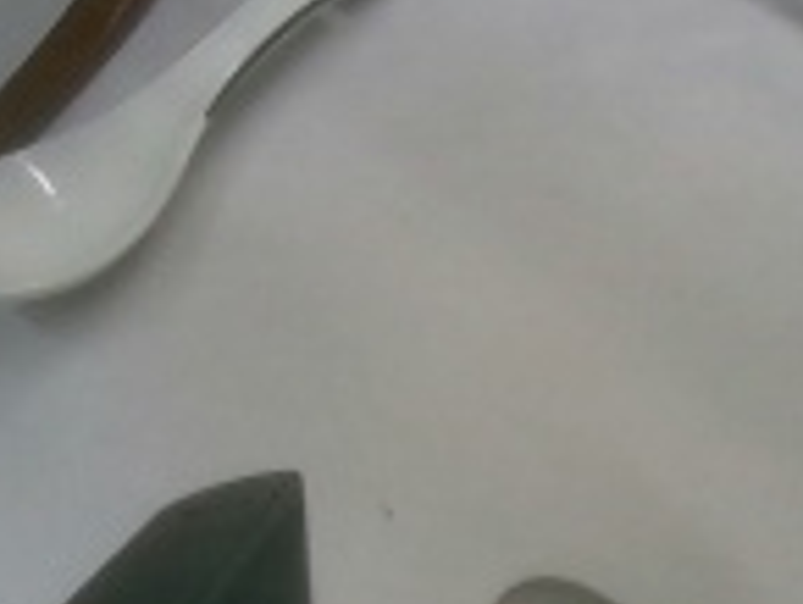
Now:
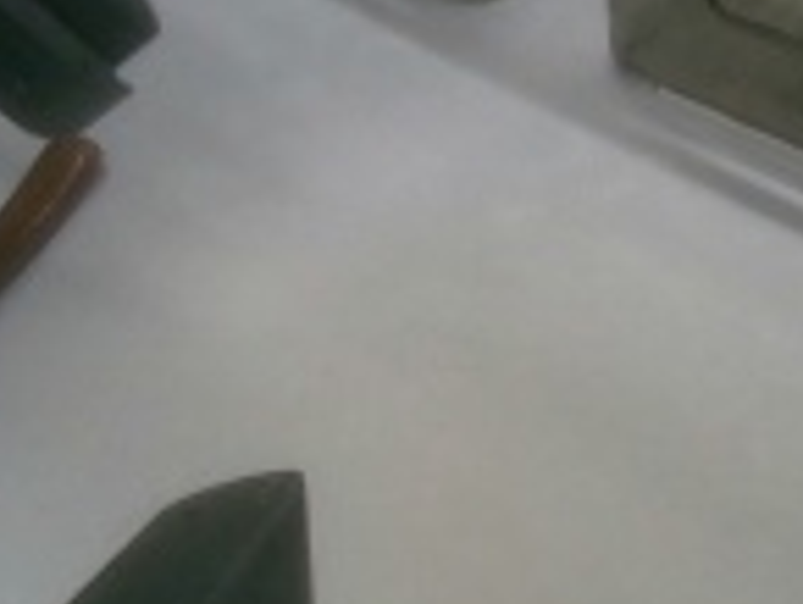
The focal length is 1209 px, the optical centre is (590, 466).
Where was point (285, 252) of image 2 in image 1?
[359, 86]
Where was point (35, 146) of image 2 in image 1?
out of view
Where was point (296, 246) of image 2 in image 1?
[371, 81]
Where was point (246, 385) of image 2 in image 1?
[316, 230]
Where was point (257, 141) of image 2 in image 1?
out of view
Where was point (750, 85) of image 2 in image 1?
out of view
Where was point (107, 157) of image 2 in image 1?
out of view
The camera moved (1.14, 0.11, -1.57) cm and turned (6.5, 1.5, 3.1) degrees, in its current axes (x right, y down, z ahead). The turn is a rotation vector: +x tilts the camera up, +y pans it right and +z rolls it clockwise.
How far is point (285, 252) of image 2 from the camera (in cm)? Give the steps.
Same point in image 1: (359, 86)
Lens distortion: small
With the camera's turn undone = (359, 86) rotated by (-6.5, -1.5, -3.1) degrees = (317, 244)
Shift in x = 317 - 285 = 32 px
Pixels from centre = 317 - 590 = -273 px
Depth = (focal length * move right - pixels from centre * move ahead) / shift = (1209 * 1.14 - (-273) * (-1.57)) / 32 = (1378.26 - 428.61) / 32 = 949.65 / 32 = 29.7 cm
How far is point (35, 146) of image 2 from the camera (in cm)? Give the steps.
Same point in image 1: out of view, so can't triangulate
Depth by eye: about 32.1 cm
